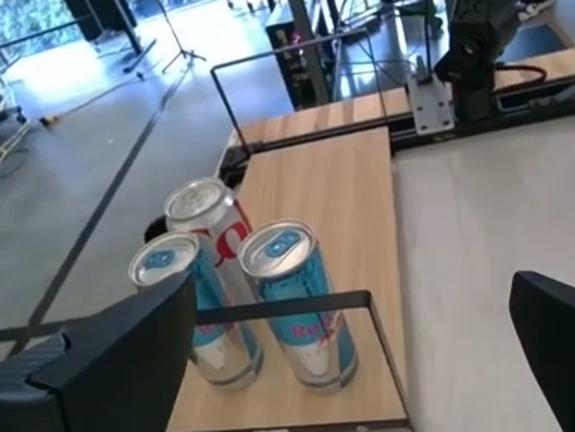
Compare the depth of the point at [21, 293] and the point at [290, 349]. Which is farther?
Answer:
the point at [21, 293]
Estimate the real-world distance between the point at [21, 293] and the point at [415, 380]. I need it in m.
Answer:
roughly 2.219 m
Report the depth value at the point at [415, 380]. I need it in m.
Answer:
roughly 0.404 m
